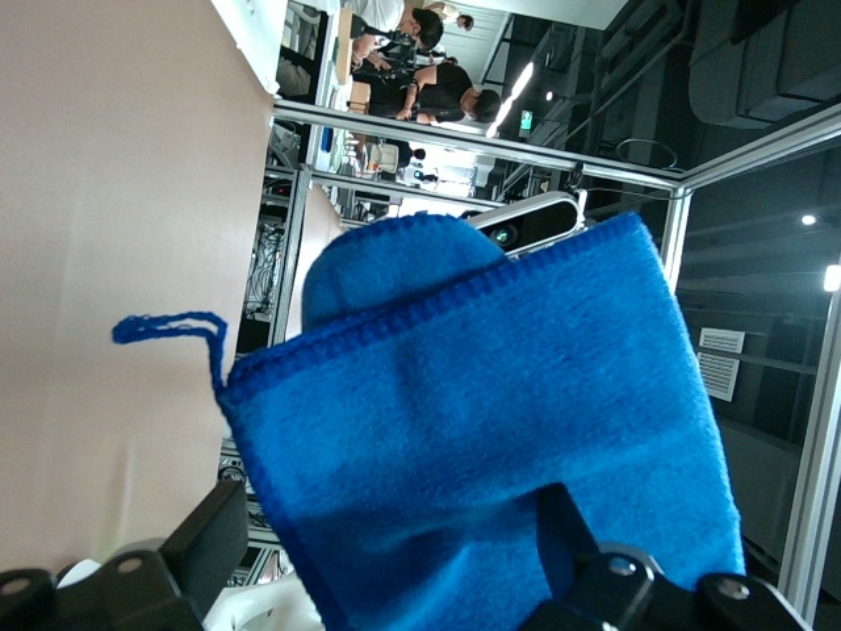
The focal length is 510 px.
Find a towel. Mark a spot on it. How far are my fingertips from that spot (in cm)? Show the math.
Where the fingertips would meet: pixel (392, 513), depth ≈ 16.4 cm
Towel: pixel (456, 380), depth ≈ 13.7 cm
Ahead = object depth - fingertip depth = 13.7 - 16.4 = -2.7 cm
Right of the fingertips ≈ 1.9 cm
Down from the fingertips ≈ -4.6 cm
Total distance = √(ahead² + right² + down²) = √((-2.7)² + 1.9² + (-4.6)²) = 5.7 cm
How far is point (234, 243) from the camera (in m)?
1.26
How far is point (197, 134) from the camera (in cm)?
94.4
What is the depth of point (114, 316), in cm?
75.4
